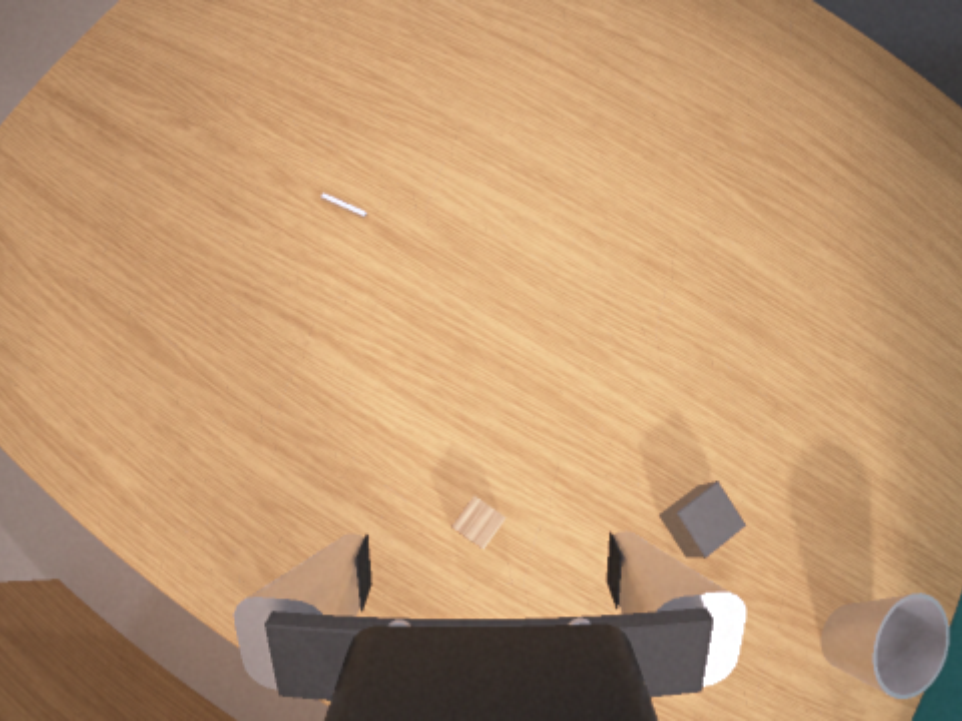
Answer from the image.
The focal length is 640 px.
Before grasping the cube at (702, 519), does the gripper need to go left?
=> No.
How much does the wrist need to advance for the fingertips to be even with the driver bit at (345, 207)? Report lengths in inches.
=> 12.5in.
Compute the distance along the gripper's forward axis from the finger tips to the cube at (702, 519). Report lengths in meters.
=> 0.211m.
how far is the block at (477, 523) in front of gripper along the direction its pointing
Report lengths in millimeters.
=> 212mm.
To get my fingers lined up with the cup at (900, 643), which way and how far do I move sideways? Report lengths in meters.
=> 0.303m to the right.
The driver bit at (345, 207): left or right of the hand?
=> Left.
